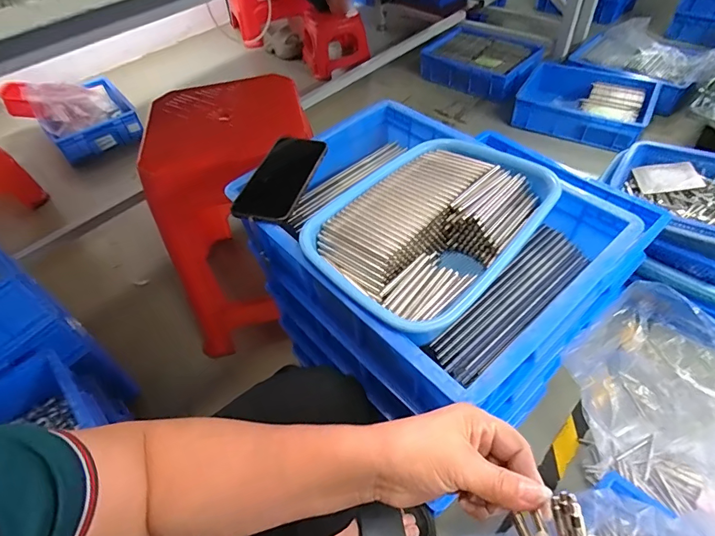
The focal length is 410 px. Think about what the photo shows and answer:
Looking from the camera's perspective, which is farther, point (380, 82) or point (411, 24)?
point (411, 24)

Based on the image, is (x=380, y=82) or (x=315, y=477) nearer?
(x=315, y=477)

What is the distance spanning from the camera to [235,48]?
6.614 ft

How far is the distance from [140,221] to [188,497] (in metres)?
1.161

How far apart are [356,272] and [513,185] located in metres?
0.229

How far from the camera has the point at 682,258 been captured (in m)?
0.805

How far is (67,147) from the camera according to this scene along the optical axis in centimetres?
140.7

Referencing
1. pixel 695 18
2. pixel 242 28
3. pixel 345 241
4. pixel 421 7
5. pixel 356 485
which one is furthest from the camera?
pixel 242 28

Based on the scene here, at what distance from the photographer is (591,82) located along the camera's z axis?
1.520m

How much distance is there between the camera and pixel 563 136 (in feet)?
4.637

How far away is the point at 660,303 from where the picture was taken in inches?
36.36

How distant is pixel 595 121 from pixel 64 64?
196.6cm

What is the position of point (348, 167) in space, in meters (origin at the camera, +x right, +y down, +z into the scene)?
(-0.014, -0.159, 0.653)

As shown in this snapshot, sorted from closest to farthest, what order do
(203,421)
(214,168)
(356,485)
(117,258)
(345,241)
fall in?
(356,485), (203,421), (345,241), (214,168), (117,258)

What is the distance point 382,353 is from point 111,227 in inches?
45.19

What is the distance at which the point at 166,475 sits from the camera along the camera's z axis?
0.313 m

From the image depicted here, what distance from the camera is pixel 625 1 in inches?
78.12

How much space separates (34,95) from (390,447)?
165.9cm

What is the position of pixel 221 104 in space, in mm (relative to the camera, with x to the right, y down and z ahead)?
(-268, -324, 817)

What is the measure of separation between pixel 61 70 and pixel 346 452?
206.9 centimetres

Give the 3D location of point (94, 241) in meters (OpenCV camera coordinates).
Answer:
(-0.823, -0.083, 1.295)

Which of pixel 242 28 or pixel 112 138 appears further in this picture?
pixel 242 28

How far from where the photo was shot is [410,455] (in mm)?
282
